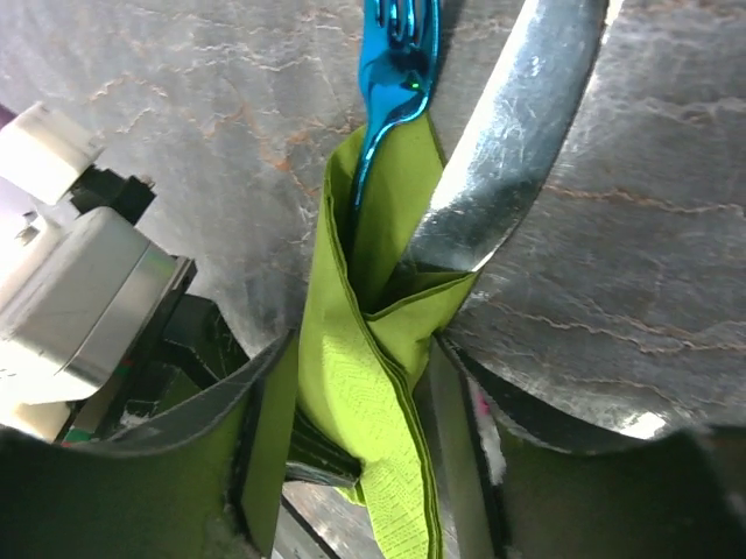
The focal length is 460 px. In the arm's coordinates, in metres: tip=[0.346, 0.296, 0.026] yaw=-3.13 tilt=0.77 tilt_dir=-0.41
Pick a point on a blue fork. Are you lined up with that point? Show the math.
Blue fork: at (394, 70)
Where the gripper would land, going straight down: (365, 344)
Gap right in the picture ≈ 0.001 m
Gap up in the picture ≈ 0.081 m
Picture right, in the arm's axes = (cos(yaw), sin(yaw)) = (cos(-3.13), sin(-3.13)) = (-1.000, -0.012)
Picture up, in the arm's axes = (-sin(yaw), cos(yaw)) = (0.012, -1.000)
Move = gap right · picture right + gap up · picture up = 0.001 · (-1.000, -0.012) + 0.081 · (0.012, -1.000) = (0.000, -0.081) m
Goal = tip + move = (0.346, 0.296) + (0.000, -0.081) = (0.346, 0.215) m
Distance to move = √(0.000² + (-0.081)²) = 0.081 m
Lined up (within 0.02 m)? 0.081 ≥ 0.02, so no
